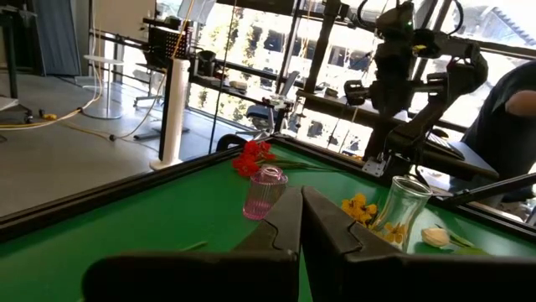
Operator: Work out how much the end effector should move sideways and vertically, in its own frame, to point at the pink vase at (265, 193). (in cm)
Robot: left: 1.9; down: 14.5
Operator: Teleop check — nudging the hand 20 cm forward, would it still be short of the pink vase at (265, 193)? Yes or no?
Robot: yes
